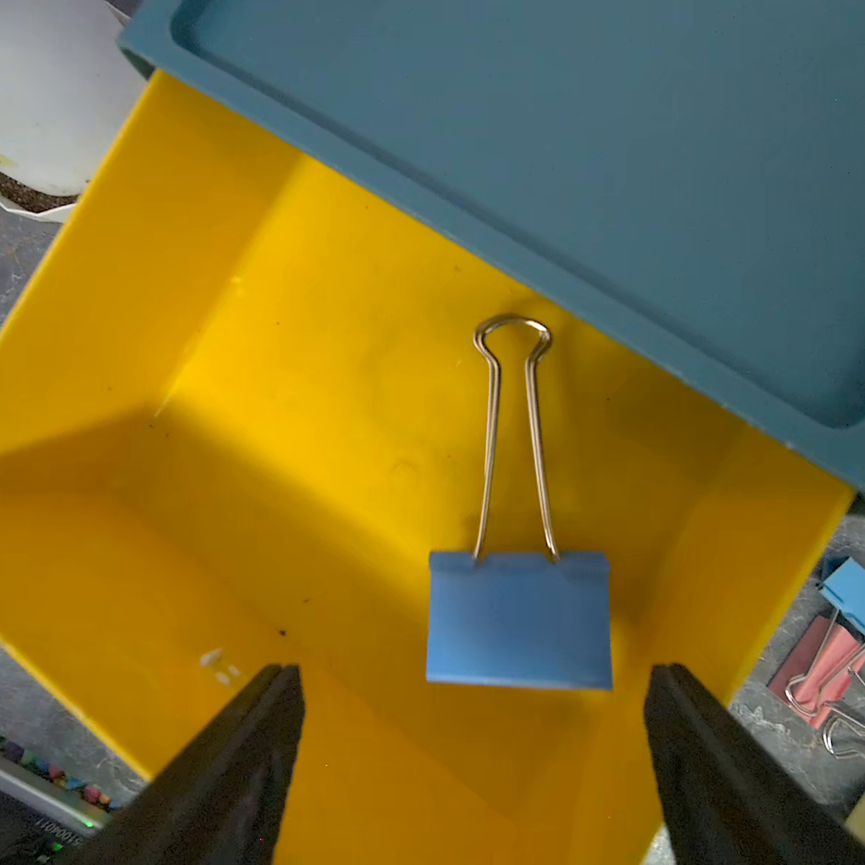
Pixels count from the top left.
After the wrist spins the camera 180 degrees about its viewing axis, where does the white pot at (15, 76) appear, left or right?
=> right
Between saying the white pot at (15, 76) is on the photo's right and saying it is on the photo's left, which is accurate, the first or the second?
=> the second
